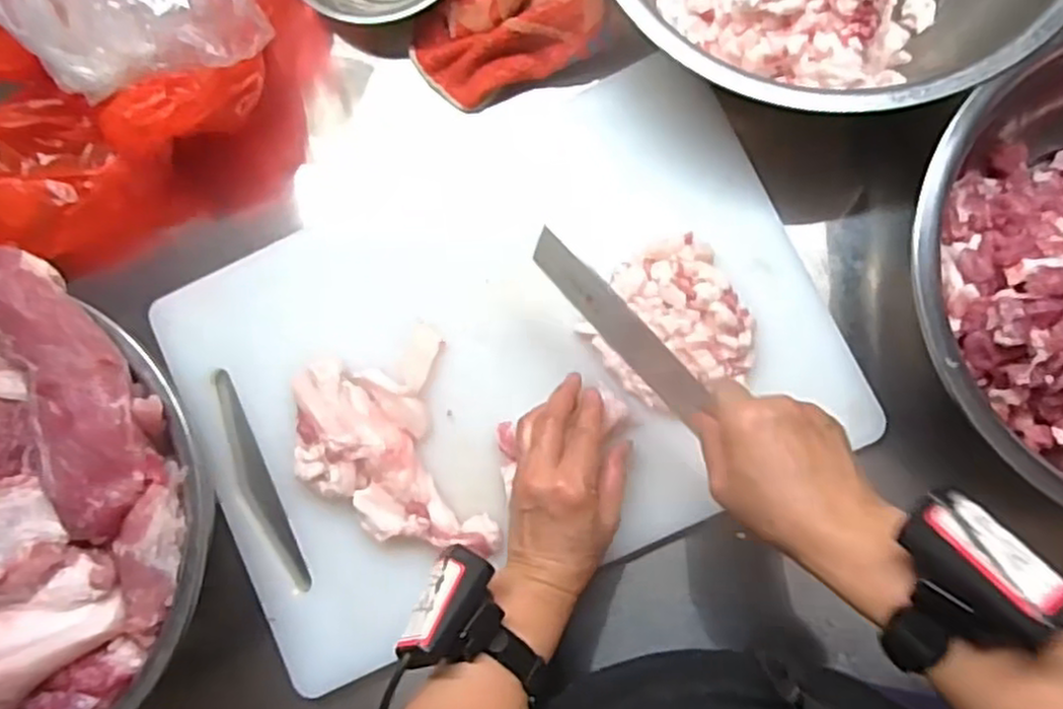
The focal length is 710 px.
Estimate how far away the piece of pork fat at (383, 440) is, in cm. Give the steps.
Opposite edges: (421, 327), (490, 556)
Real size ~ 17.8 cm
Size in the image = sqrt((490 - 421)**2 + (556 - 327)**2) = 239 px
Distance from the camera = focal length * real size / size in the image = 710 * 17.8 / 239 = 52.9 cm
